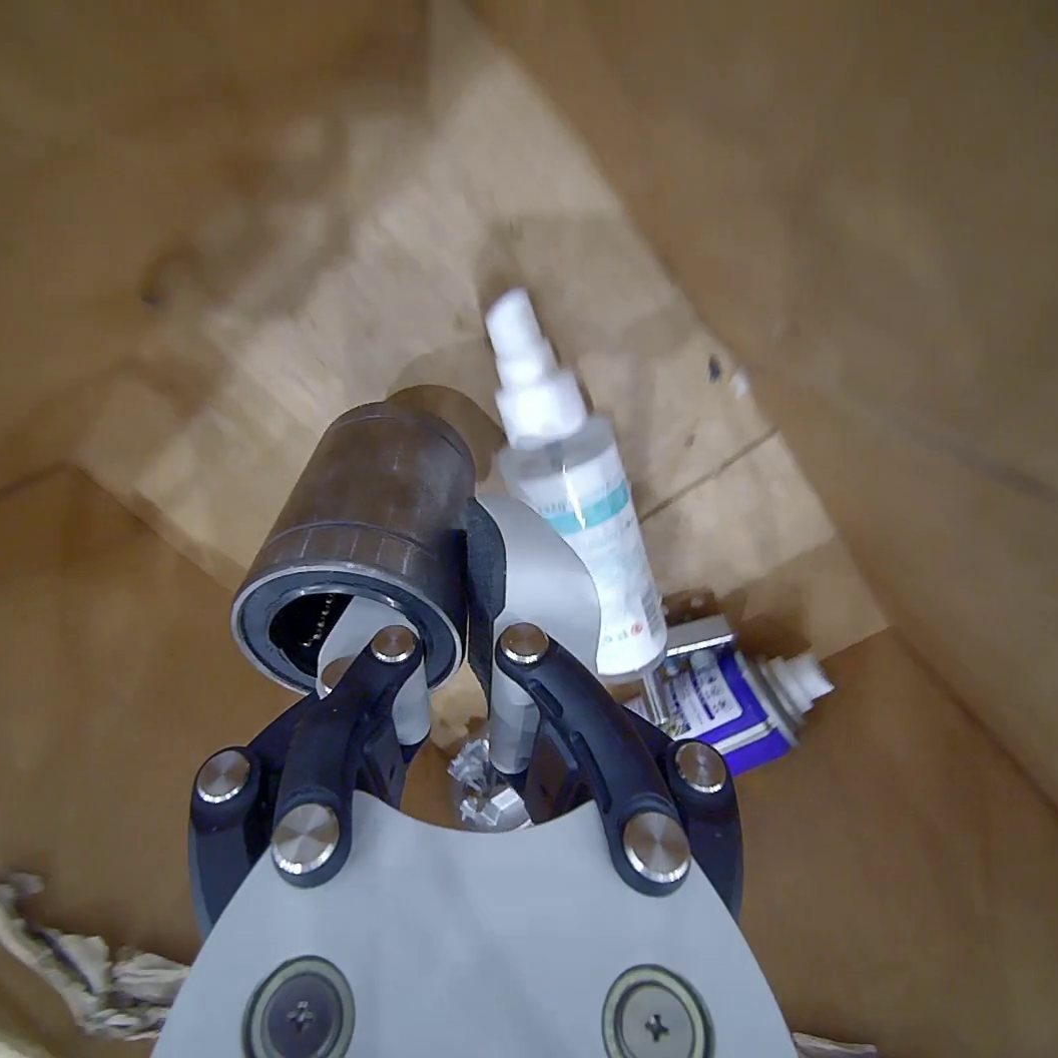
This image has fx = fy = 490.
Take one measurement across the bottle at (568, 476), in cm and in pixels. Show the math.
Real span ~ 13.5 cm
Endpoints: (489, 311), (658, 662)
Span in the image = sqrt((658 - 489)**2 + (662 - 311)**2) = 390 px
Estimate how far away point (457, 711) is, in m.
0.248
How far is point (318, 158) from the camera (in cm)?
14.2
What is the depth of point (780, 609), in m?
0.208
